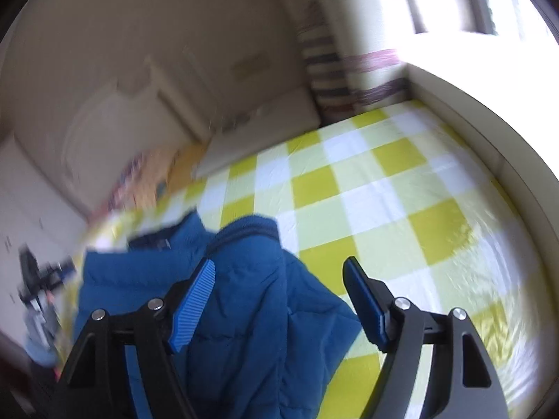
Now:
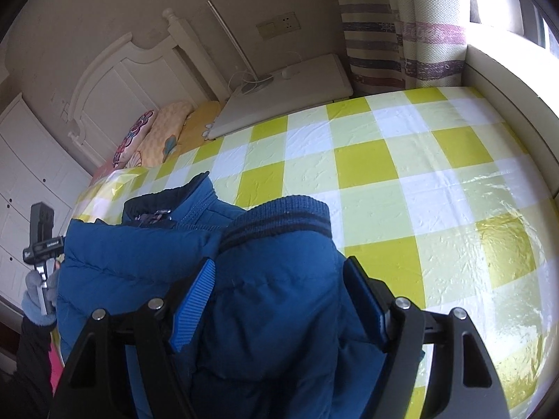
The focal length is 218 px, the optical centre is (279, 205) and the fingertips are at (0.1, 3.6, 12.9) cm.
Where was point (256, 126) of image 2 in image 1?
[232, 165]
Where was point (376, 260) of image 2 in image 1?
[323, 257]
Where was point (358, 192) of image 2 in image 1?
[309, 209]
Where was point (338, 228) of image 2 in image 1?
[294, 237]
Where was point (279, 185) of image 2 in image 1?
[251, 212]
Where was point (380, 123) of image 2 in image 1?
[328, 151]
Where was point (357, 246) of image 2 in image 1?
[308, 249]
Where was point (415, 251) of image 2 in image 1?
[354, 246]
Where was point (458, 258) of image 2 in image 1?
[392, 246]
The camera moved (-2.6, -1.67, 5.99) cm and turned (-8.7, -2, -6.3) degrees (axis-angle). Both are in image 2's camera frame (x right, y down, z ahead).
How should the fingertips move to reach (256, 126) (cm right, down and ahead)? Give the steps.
In image 1: (232, 165)
Lens distortion: small
Without the rotation = (232, 165) rotated by (8.7, 2, 6.3) degrees = (245, 125)
Disparity in x = 245 − 256 = -11 px
Pixels from centre = 245 − 279 = -34 px
Depth = (focal length × move right − pixels from centre × move ahead) / disparity = (218 × (-2.6) − (-34) × 5.99) / (-11) = (-566.8 − (-203.66)) / (-11) = -363.14 / (-11) = 33.0 cm
Right of the camera ≈ -3.7 cm
Down from the camera ≈ -12.6 cm
From the fingertips = (right, down, depth) − fingertips = (-3.7, -12.6, 33.0) − (0.1, 3.6, 12.9) = (-3.8, -16.2, 20.1) cm
Between the fingers? no
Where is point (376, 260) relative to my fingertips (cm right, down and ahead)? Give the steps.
In image 1: (323, 257)
Lens distortion: too large to triangulate
Estimated depth ≈ 14.5 cm
Right of the camera ≈ 7.1 cm
Down from the camera ≈ 4.1 cm
From the fingertips = (right, down, depth) − fingertips = (7.1, 4.1, 14.5) − (0.1, 3.6, 12.9) = (7.0, 0.5, 1.6) cm
Between the fingers? no
